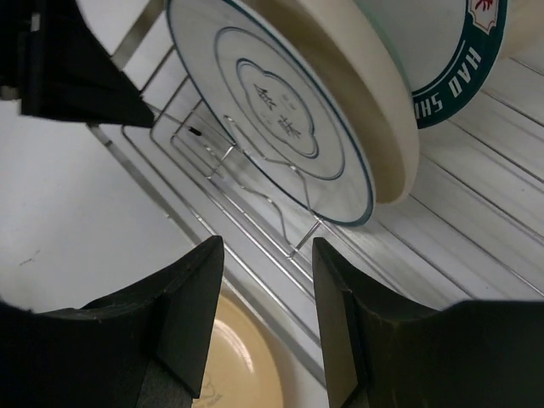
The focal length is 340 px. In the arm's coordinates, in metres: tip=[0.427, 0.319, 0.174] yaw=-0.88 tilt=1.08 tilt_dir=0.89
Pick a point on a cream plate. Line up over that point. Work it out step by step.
Cream plate: at (240, 377)
Where the gripper would land: (335, 251)
Offset right in the picture ≈ -0.087 m
Offset up in the picture ≈ -0.111 m
Picture right, in the arm's axes = (cos(yaw), sin(yaw)) = (cos(-0.88), sin(-0.88)) = (0.637, -0.771)
Picture up, in the arm's axes = (-sin(yaw), cos(yaw)) = (0.771, 0.637)
Move = offset right × picture right + offset up × picture up = -0.087 × (0.637, -0.771) + (-0.111) × (0.771, 0.637) = (-0.141, -0.004) m
Target = tip + move = (0.427, 0.319) + (-0.141, -0.004) = (0.286, 0.315) m
Distance to move = √((-0.141)² + (-0.004)²) = 0.141 m
Lined up before moving (within 0.02 m)? 0.141 ≥ 0.02, so no
